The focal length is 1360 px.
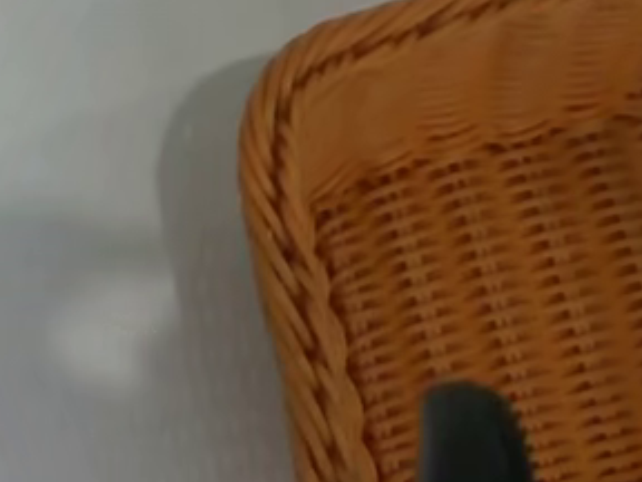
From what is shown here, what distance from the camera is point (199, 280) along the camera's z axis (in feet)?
1.37

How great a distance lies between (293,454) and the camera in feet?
1.11

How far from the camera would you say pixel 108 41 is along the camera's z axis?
16.39 inches

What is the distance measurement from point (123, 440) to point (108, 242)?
0.06m

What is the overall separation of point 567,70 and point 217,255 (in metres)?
0.12

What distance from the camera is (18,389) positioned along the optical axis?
0.40 m

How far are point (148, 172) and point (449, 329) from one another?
104mm

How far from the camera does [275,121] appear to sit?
32.9 centimetres

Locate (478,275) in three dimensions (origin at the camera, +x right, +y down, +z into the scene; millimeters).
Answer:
(48, 11, 423)

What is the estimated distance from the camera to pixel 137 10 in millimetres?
419

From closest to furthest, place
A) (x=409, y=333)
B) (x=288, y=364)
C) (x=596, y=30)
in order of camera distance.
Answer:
(x=288, y=364), (x=596, y=30), (x=409, y=333)

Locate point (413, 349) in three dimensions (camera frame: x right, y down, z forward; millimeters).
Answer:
(28, 33, 415)

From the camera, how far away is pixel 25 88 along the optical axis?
1.344 feet

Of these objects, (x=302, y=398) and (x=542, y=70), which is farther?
(x=542, y=70)

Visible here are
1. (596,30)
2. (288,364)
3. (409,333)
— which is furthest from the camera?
(409,333)

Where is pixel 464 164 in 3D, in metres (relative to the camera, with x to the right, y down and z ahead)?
(0.045, -0.024, 0.429)

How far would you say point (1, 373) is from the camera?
0.40m

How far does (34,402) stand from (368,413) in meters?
0.10

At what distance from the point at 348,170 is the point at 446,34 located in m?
0.07

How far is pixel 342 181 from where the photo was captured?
413 mm

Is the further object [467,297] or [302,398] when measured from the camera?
[467,297]

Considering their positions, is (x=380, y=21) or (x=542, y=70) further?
(x=542, y=70)

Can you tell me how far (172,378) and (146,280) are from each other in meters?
0.03
